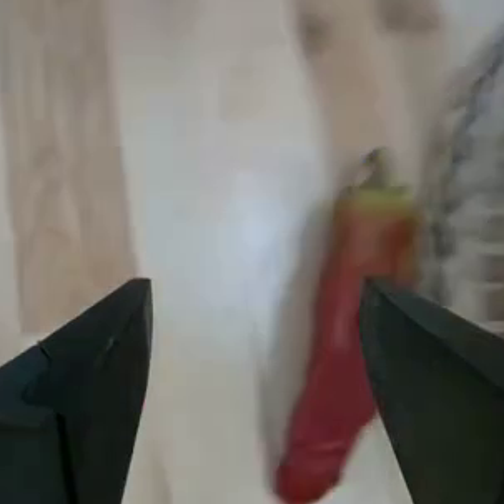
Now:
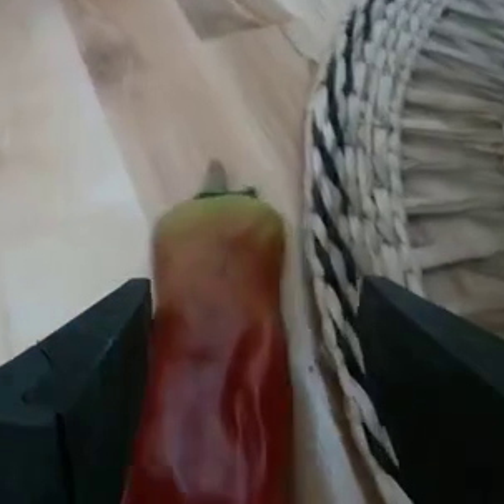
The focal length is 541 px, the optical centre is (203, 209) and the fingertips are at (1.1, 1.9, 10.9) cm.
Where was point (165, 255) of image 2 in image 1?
[346, 227]
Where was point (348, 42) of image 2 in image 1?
[484, 72]
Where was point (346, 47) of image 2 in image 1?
[482, 76]
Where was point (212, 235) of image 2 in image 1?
[376, 222]
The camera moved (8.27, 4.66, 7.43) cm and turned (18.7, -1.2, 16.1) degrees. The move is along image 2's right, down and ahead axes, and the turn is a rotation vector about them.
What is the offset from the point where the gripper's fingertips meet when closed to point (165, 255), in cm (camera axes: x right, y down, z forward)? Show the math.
Match in image 1: (346, 227)
Lens distortion: small
Without the rotation = (346, 227) rotated by (-18.7, 1.2, -16.1) degrees = (391, 364)
Parallax in x = 391 - 165 = 226 px
Pixels from centre = 391 - 203 = 188 px
Depth = (focal length * move right - pixels from centre * move ahead) / parallax = (541 * 8.27 - 188 * 7.43) / 226 = (4474.07 - 1396.84) / 226 = 3077.23 / 226 = 13.6 cm
Right of the camera = (x - centre x) * depth / focal length = (165 - 203) * 13.6 / 541 = -1.0 cm
Down from the camera = (y - centre y) * depth / focal length = (255 - 209) * 13.6 / 541 = 1.2 cm
From the fingertips = (right, down, depth) - fingertips = (-1.0, 1.2, 13.6) - (1.1, 1.9, 10.9) = (-2.1, -0.7, 2.7) cm
If I closed now, would that point be between the fingertips? no
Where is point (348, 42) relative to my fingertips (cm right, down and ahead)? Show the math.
Match in image 1: (484, 72)
Lens distortion: small
Without the rotation = (484, 72) rotated by (-18.7, 1.2, -16.1) degrees = (461, 178)
Parallax in y = 178 - 42 = 136 px
Pixels from centre = 178 - 209 = -31 px
Depth = (focal length * move down - pixels from centre * move ahead) / parallax = (541 * 4.66 - (-31) * 7.43) / 136 = (2521.06 - (-230.33)) / 136 = 2751.39 / 136 = 20.2 cm
Right of the camera = (x - centre x) * depth / focal length = (348 - 203) * 20.2 / 541 = 5.4 cm
Down from the camera = (y - centre y) * depth / focal length = (42 - 209) * 20.2 / 541 = -6.2 cm
From the fingertips = (right, down, depth) - fingertips = (5.4, -6.2, 20.2) - (1.1, 1.9, 10.9) = (4.3, -8.1, 9.3) cm
If I closed now, would that point be between the fingertips? no
